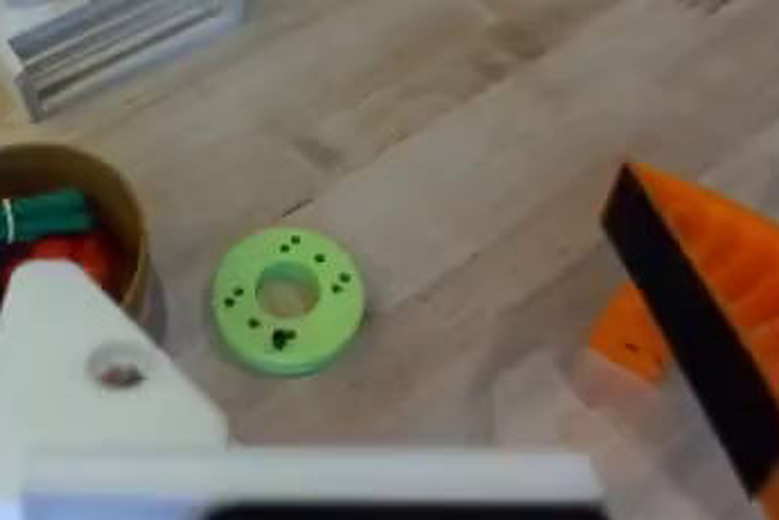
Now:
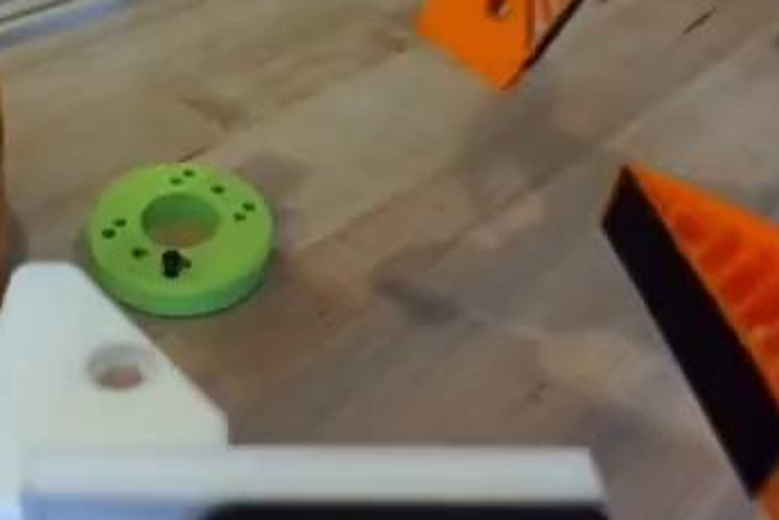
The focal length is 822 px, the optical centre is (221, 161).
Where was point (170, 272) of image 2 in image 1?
[278, 345]
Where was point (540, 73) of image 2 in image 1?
[629, 106]
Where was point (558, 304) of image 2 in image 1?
[603, 374]
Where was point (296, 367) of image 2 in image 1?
[377, 424]
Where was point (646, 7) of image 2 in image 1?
[756, 19]
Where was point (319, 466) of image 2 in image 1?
on the gripper
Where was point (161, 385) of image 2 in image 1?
on the gripper
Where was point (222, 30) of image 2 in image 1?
[330, 53]
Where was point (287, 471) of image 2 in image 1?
on the gripper
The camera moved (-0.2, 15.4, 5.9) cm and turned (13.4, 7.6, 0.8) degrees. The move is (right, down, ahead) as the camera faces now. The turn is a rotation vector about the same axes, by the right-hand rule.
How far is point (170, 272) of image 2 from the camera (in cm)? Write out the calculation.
Same point in image 1: (278, 345)
Lens distortion: small
With the camera's turn undone = (278, 345) rotated by (-13.4, -7.6, -0.8) degrees = (173, 562)
Shift in y = 562 − 272 = 290 px
Pixels from centre = 562 − 161 = 401 px
Depth = (focal length × move down − pixels from centre × move ahead) ÷ shift = (822 × 15.4 − 401 × 5.9) ÷ 290 = (12658.8 − 2365.9) ÷ 290 = 10292.9 ÷ 290 = 35.5 cm
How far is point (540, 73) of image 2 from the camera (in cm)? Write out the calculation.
Same point in image 1: (629, 106)
Lens distortion: small
With the camera's turn undone = (629, 106) rotated by (-13.4, -7.6, -0.8) degrees = (505, 293)
Shift in y = 293 − 73 = 220 px
Pixels from centre = 293 − 161 = 132 px
Depth = (focal length × move down − pixels from centre × move ahead) ÷ shift = (822 × 15.4 − 132 × 5.9) ÷ 220 = (12658.8 − 778.8) ÷ 220 = 11880 ÷ 220 = 54.0 cm
